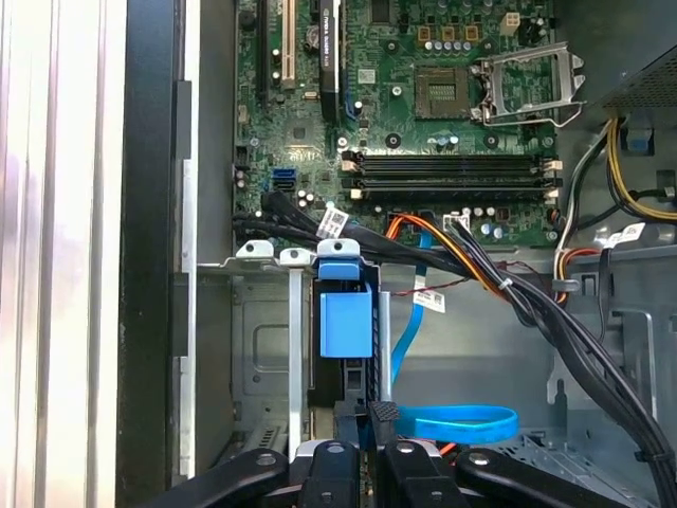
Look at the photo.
which of the disk seen at (x=346, y=326) and the spot at (x=374, y=192) does the camera see from farther away
[A] the spot at (x=374, y=192)
[B] the disk seen at (x=346, y=326)
Answer:
[A] the spot at (x=374, y=192)
Is the spot at (x=123, y=375) at a shallower depth than the spot at (x=538, y=173)?
[A] No
[B] Yes
Answer:
[B] Yes
In terms of distance to the camera, which is greater: the spot at (x=68, y=248) or the spot at (x=406, y=222)?
[A] the spot at (x=406, y=222)
[B] the spot at (x=68, y=248)
Answer:
[B] the spot at (x=68, y=248)
Measured from the camera, is the spot at (x=604, y=65) farther than the spot at (x=233, y=24)?
[A] Yes
[B] No
Answer:
[B] No
Calculate the distance from the spot at (x=604, y=65) to the spot at (x=68, y=248).
[A] 68.1 centimetres
[B] 41.6 centimetres
Answer:
[B] 41.6 centimetres
